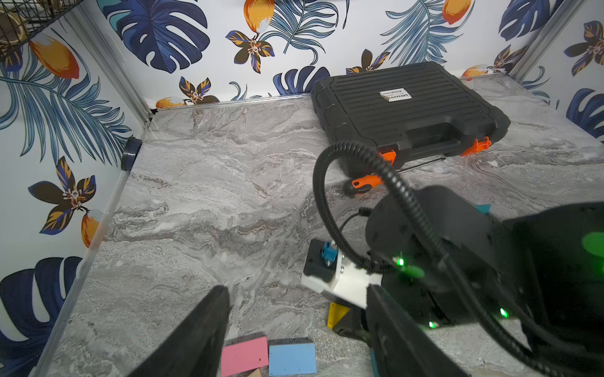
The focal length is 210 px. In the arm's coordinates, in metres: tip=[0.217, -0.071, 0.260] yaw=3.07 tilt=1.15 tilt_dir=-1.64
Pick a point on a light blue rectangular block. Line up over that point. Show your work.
Light blue rectangular block: pixel (292, 357)
Going straight down, the gripper lands at: (297, 341)
Offset right in the picture: about -0.007 m
Offset up in the picture: about -0.017 m
Picture right, in the arm's axes = (cos(yaw), sin(yaw)) = (cos(3.07), sin(3.07)) = (-0.997, 0.072)
Picture up, in the arm's axes = (-sin(yaw), cos(yaw)) = (-0.072, -0.997)
Move = offset right * picture right + offset up * picture up = -0.007 * (-0.997, 0.072) + (-0.017) * (-0.072, -0.997) = (0.008, 0.016) m
New position = tip + move = (0.217, -0.071) + (0.008, 0.016) = (0.225, -0.055) m
Distance to move = sqrt(0.008^2 + 0.016^2) = 0.018 m
Lined up already (within 0.02 m)? 0.018 < 0.02, so yes
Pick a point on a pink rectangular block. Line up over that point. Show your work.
Pink rectangular block: pixel (244, 355)
Going straight down, the gripper lands at: (297, 341)
Offset right in the picture: about -0.069 m
Offset up in the picture: about -0.014 m
Picture right, in the arm's axes = (cos(yaw), sin(yaw)) = (cos(3.07), sin(3.07)) = (-0.997, 0.072)
Picture up, in the arm's axes = (-sin(yaw), cos(yaw)) = (-0.072, -0.997)
Move = offset right * picture right + offset up * picture up = -0.069 * (-0.997, 0.072) + (-0.014) * (-0.072, -0.997) = (0.070, 0.009) m
New position = tip + move = (0.217, -0.071) + (0.070, 0.009) = (0.287, -0.062) m
Distance to move = sqrt(0.070^2 + 0.009^2) = 0.071 m
Lined up already (within 0.02 m)? 0.071 >= 0.02, so no
